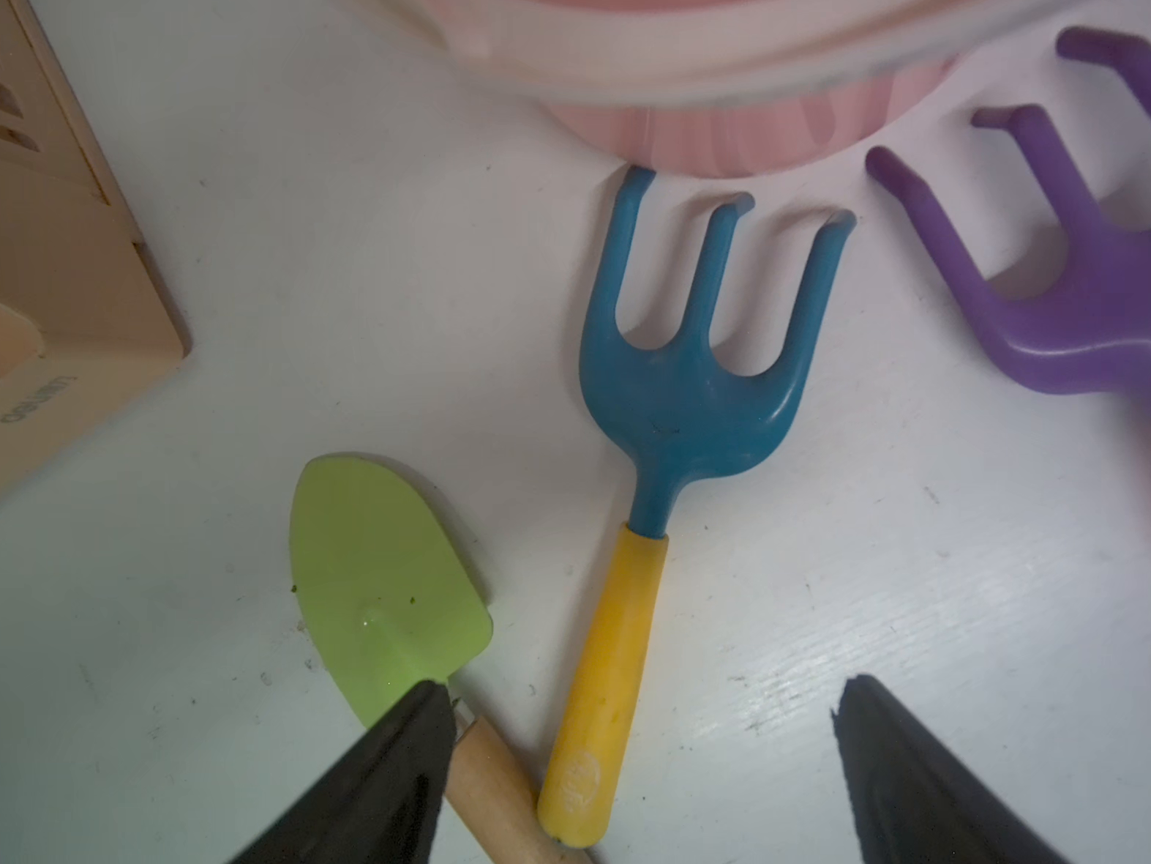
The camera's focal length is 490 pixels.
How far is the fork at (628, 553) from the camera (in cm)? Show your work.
Physical size ≈ 20.3 cm
Opposite edges: (544, 827), (740, 193)
Size in pixels = sqrt((740 - 544)^2 + (827 - 193)^2) = 664 px
Distance = focal length * physical size / size in pixels = 490 * 20.3 / 664 = 15.0 cm
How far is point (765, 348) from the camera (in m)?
0.167
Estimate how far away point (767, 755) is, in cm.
17.4
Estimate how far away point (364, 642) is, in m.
0.181
